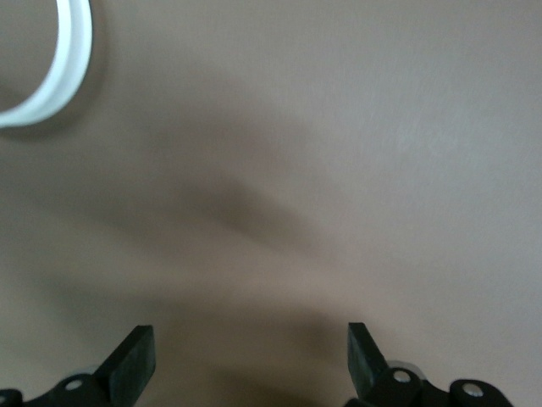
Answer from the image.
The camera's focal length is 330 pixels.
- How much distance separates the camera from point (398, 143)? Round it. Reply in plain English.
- The photo places point (398, 143) at a depth of 0.24 metres.
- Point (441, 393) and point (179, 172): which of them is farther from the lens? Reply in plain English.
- Out of point (441, 393) and point (179, 172), the one further from the camera is point (179, 172).
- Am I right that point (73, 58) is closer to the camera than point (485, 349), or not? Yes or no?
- Yes.
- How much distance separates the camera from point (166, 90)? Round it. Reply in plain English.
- Seen from the camera, point (166, 90) lies at a depth of 0.24 metres.
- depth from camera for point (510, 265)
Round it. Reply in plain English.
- The distance between the lens and point (510, 265) is 0.26 metres.
